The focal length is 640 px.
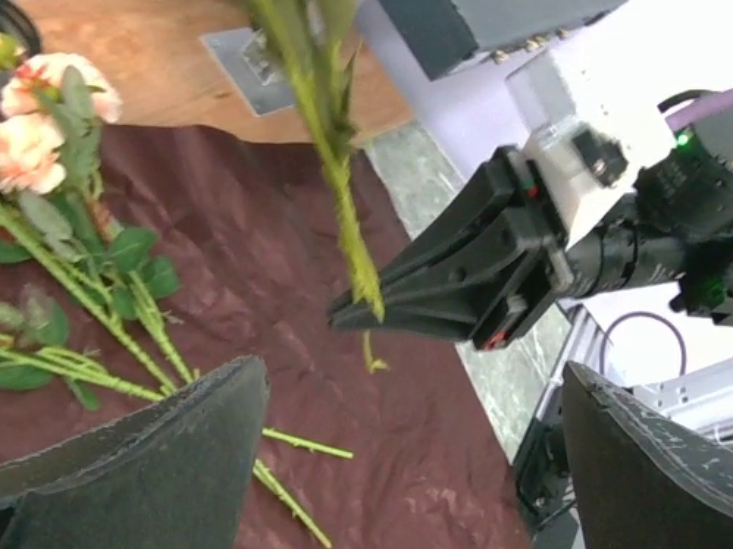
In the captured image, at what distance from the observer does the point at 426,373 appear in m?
0.697

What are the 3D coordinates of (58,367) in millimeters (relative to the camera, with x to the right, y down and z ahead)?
(-206, 63, 448)

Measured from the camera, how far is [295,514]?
52.7 centimetres

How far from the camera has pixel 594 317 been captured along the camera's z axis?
998 mm

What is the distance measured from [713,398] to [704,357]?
390mm

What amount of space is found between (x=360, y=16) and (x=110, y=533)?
0.943 m

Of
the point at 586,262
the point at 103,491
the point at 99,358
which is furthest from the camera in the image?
the point at 99,358

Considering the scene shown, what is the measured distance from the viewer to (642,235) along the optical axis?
33.0 cm

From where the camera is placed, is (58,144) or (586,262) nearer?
(586,262)

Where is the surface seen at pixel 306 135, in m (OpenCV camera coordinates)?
(-0.064, -0.153, 0.721)

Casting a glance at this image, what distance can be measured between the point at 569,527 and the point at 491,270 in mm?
572

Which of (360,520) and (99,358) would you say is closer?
(99,358)

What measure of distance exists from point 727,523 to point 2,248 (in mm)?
493

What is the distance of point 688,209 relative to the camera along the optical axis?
0.301m

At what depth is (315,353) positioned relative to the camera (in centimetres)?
61.2

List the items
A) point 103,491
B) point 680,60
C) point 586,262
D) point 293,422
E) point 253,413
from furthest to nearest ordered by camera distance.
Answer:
point 680,60
point 293,422
point 586,262
point 253,413
point 103,491

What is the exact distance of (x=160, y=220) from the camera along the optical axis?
55.5cm

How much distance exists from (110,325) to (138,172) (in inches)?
5.65

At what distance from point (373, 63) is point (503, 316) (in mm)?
634

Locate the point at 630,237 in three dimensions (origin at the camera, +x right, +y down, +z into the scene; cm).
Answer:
(14.2, -2.0, 32.7)

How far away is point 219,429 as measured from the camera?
12.1cm

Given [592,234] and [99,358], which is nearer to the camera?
[592,234]

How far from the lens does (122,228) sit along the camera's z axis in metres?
0.518
